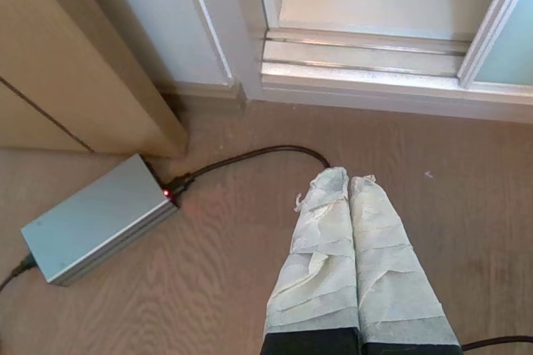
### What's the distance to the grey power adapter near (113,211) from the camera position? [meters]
0.665m

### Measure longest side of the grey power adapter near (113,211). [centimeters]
21.1cm

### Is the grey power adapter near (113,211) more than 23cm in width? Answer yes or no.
no

